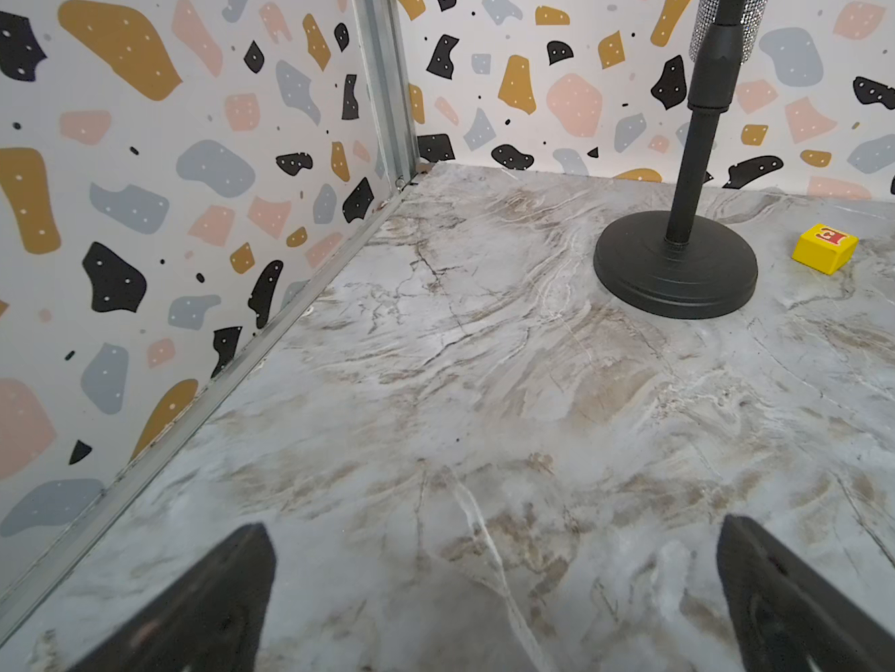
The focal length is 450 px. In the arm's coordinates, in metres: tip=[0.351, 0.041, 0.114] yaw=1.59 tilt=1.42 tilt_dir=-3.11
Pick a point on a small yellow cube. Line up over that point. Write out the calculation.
Small yellow cube: at (825, 248)
Spot straight below the gripper: below the picture
Error right in the picture: about 0.232 m
Error up in the picture: about 0.230 m
Picture right, in the arm's axes = (cos(yaw), sin(yaw)) = (cos(1.59), sin(1.59)) = (-0.019, 1.000)
Picture up, in the arm's axes = (-sin(yaw), cos(yaw)) = (-1.000, -0.019)
Move = error right * picture right + error up * picture up = 0.232 * (-0.019, 1.000) + 0.230 * (-1.000, -0.019) = (-0.234, 0.228) m
Target = tip + move = (0.351, 0.041) + (-0.234, 0.228) = (0.117, 0.269) m
Length of the move = sqrt((-0.234)^2 + 0.228^2) = 0.327 m
Already lined up (within 0.02 m)? 0.327 >= 0.02, so no
